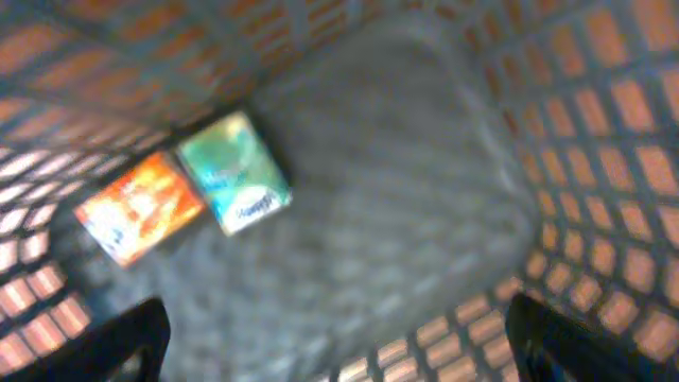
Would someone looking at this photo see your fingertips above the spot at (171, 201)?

No

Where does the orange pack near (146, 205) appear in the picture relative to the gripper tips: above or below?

Above

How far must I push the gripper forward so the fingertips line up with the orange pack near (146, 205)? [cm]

14.6 cm

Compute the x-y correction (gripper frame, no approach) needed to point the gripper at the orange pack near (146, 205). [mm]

139 mm to the left, 45 mm down

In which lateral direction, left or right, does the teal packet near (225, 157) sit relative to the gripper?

Left

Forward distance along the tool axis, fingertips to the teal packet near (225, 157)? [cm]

15.8 cm

